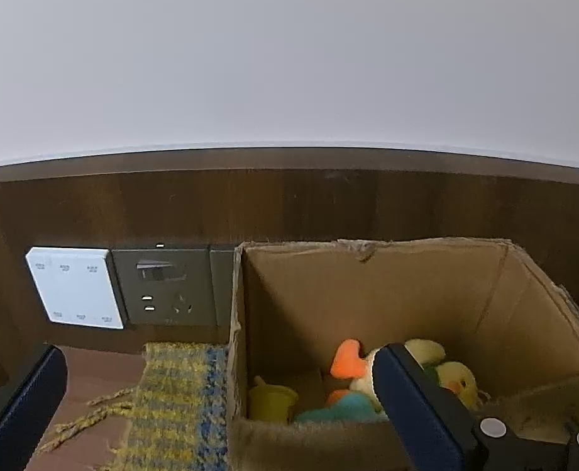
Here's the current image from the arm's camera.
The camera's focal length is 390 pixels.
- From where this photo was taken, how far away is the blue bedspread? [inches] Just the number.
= not found
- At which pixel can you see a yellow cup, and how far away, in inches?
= [271, 400], 11.4 inches
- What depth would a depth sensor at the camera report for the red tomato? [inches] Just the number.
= not in the image
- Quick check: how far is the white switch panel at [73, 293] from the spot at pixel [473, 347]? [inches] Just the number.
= 15.5
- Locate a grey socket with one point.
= [161, 287]
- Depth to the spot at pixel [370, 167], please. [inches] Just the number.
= 11.2
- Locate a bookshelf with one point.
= no bookshelf in view
